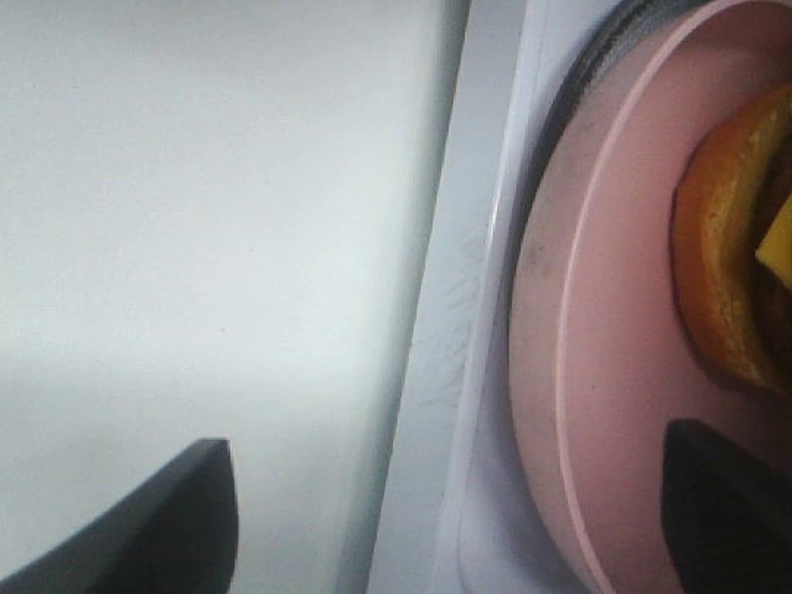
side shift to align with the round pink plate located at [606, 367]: 5.7 centimeters right
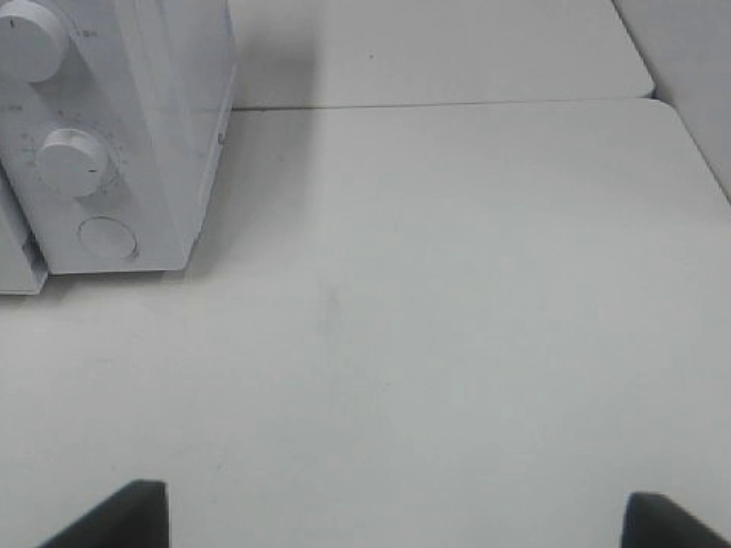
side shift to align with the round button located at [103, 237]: 18.5 centimeters left
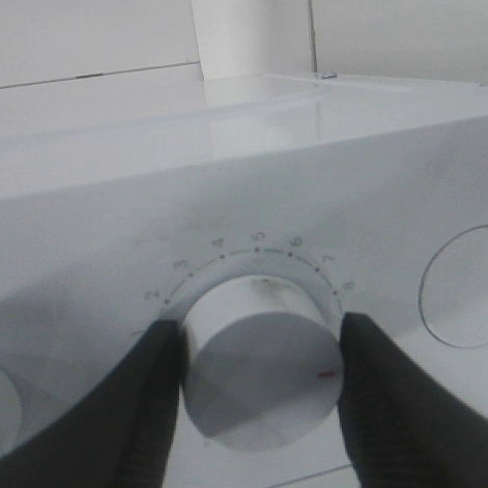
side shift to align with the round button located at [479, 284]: 6.0 centimeters right
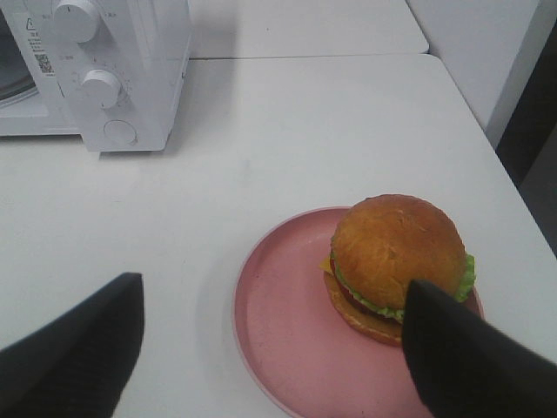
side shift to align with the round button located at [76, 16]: 17.3 centimeters left
